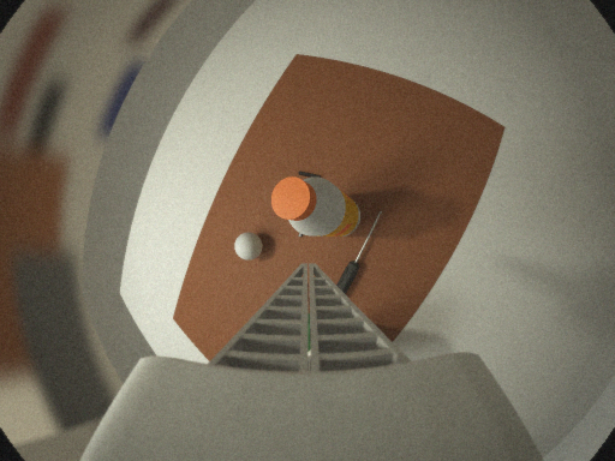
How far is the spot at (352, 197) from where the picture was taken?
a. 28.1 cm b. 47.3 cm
a
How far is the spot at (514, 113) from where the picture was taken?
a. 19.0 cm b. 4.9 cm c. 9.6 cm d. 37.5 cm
a
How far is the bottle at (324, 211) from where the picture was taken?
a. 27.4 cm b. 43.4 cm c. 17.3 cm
c
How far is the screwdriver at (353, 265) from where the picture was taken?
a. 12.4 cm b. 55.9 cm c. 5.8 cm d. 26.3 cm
d
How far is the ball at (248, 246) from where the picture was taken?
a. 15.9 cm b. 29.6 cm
b
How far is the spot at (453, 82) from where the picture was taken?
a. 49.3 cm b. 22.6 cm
b
